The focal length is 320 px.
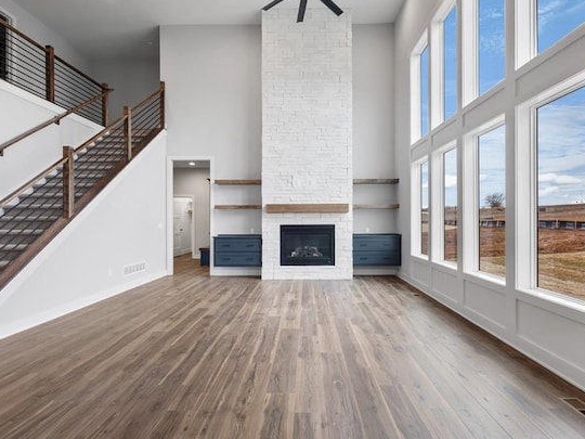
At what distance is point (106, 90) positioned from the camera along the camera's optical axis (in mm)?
6911

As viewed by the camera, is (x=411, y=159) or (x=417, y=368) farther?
(x=411, y=159)

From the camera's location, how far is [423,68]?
5.59m

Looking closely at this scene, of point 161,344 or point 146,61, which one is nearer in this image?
point 161,344

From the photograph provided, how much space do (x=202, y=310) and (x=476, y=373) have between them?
10.2ft

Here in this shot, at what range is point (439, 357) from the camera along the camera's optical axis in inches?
102

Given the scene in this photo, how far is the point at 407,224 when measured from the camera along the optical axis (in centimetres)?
595

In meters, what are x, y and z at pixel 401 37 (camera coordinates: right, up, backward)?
(2.21, 3.68, -6.27)

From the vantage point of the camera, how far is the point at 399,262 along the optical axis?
6362 mm

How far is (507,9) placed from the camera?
9.57 ft

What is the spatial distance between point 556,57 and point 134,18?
7.76 metres

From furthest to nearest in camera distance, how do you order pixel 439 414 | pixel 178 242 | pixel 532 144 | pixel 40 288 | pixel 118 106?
1. pixel 178 242
2. pixel 118 106
3. pixel 40 288
4. pixel 532 144
5. pixel 439 414

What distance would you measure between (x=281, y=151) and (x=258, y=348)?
14.5 ft

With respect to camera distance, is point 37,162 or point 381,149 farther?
point 381,149

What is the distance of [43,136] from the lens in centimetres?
550

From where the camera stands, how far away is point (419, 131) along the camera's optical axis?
5.66 meters

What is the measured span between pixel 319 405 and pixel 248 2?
7021 mm

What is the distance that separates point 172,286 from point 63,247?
75.4 inches

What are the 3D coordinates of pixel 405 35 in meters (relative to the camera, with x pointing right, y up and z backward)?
(2.20, 3.56, -6.01)

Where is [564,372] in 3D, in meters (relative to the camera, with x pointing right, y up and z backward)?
(1.95, -1.09, -2.17)

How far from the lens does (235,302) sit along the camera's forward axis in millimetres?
4533

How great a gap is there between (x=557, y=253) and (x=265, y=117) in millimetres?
5379

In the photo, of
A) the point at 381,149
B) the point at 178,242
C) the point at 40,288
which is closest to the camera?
the point at 40,288
